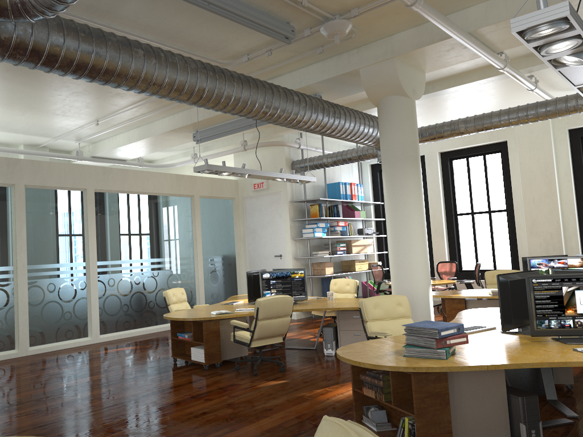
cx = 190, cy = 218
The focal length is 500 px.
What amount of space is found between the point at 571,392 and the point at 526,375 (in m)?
0.48

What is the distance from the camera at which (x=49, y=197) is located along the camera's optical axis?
9509 mm

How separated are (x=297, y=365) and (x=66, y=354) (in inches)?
160

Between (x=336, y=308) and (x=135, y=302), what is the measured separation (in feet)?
15.4

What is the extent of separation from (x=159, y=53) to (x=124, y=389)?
397 centimetres

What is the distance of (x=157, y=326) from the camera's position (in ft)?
36.0

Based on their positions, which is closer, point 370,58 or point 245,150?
point 370,58

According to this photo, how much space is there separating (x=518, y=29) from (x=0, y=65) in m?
6.31

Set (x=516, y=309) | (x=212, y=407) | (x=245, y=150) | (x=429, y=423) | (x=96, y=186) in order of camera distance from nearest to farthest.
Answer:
(x=429, y=423)
(x=516, y=309)
(x=212, y=407)
(x=96, y=186)
(x=245, y=150)

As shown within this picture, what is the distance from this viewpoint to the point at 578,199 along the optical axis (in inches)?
435

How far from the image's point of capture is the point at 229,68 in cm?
763

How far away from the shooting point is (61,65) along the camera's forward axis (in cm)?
452

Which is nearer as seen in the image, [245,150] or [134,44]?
[134,44]

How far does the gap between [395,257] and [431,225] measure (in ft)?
22.9

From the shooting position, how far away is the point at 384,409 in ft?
14.3

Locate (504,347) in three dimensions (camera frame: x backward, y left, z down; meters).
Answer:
(-4.02, -2.50, 1.03)

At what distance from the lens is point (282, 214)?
12.1 metres

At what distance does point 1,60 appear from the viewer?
4277 millimetres

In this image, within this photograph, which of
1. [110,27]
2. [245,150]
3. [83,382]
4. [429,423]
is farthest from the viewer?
[245,150]

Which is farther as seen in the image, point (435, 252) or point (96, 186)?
point (435, 252)

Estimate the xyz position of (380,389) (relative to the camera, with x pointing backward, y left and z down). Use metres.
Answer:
(-3.98, -1.50, 1.35)

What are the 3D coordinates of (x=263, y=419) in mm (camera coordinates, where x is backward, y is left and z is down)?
(-4833, -701, 1927)

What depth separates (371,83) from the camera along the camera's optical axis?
23.5ft
